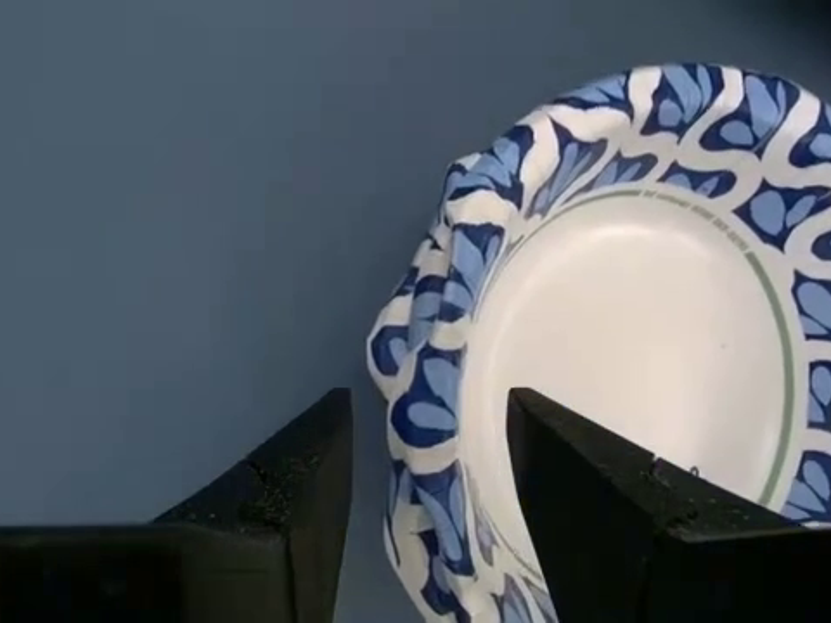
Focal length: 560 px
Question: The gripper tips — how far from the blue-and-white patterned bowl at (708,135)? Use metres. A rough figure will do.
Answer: 0.11 metres.

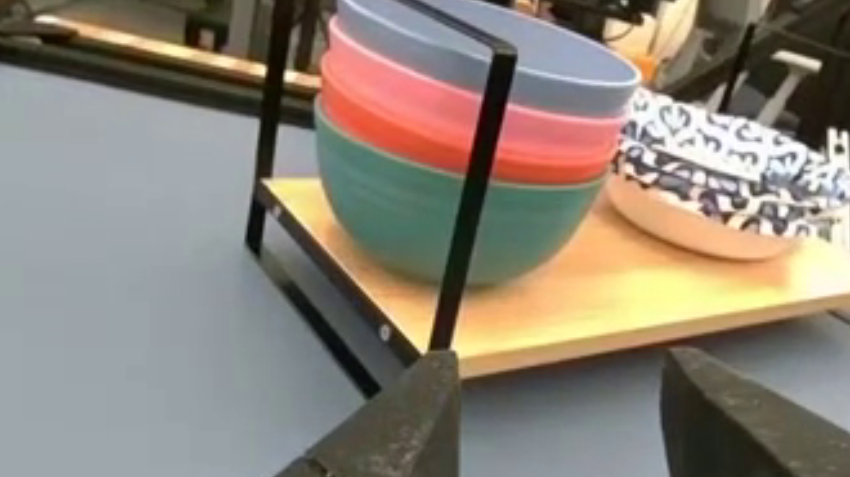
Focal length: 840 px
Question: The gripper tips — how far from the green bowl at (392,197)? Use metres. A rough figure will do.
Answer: 0.26 metres.

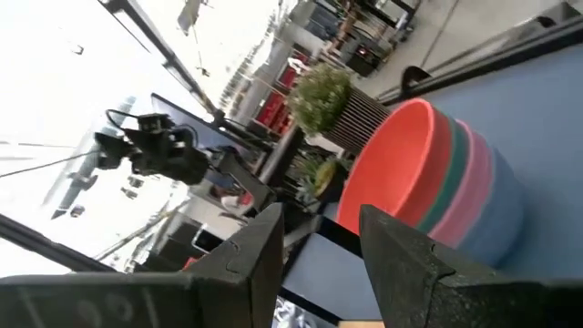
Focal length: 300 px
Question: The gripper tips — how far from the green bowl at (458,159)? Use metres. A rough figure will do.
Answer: 0.13 metres.

